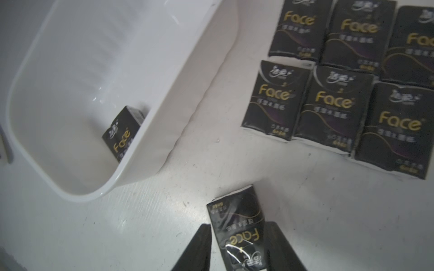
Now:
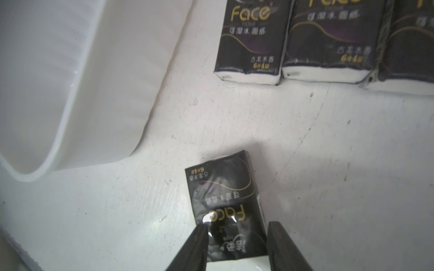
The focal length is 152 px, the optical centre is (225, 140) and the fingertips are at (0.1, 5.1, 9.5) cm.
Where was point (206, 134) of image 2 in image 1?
[224, 168]
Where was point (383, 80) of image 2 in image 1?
[357, 160]
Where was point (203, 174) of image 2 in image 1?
[222, 207]
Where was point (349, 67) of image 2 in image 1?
[337, 148]
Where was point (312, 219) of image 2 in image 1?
[302, 246]
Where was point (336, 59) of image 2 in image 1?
[330, 141]
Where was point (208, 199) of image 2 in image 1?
[229, 227]
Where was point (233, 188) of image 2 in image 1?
[247, 216]
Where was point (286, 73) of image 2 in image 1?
[294, 138]
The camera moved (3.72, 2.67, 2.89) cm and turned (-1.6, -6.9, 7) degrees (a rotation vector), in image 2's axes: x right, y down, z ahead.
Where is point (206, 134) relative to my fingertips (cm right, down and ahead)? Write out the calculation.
In image 1: (224, 168)
Lens distortion: small
With the camera's turn undone = (224, 168) rotated by (1.6, 6.9, -7) degrees = (245, 163)
Parallax in x = 245 - 206 = 39 px
Pixels from centre = 245 - 225 = 20 px
Depth = (focal length * move right - pixels from centre * move ahead) / parallax = (152 * 3.72 - 20 * 2.89) / 39 = (565.44 - 57.8) / 39 = 507.64 / 39 = 13.0 cm
Right of the camera = (x - centre x) * depth / focal length = (206 - 225) * 13.0 / 152 = -1.6 cm
Down from the camera = (y - centre y) * depth / focal length = (134 - 140) * 13.0 / 152 = -0.5 cm
Offset = (right, down, depth) - fingertips = (-1.6, -0.5, 13.0) - (0.1, 5.1, 9.5) = (-1.7, -5.6, 3.5) cm
If I closed now, would that point be between the fingertips? no
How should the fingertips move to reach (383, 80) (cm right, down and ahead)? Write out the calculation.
In image 1: (357, 160)
Lens distortion: small, but non-square pixels can throw off triangulation
Estimated depth: about 7.8 cm
Right of the camera: about 8.1 cm
Down from the camera: about -2.9 cm
Offset = (right, down, depth) - fingertips = (8.1, -2.9, 7.8) - (0.1, 5.1, 9.5) = (8.0, -8.0, -1.7) cm
If I closed now, would that point be between the fingertips? no
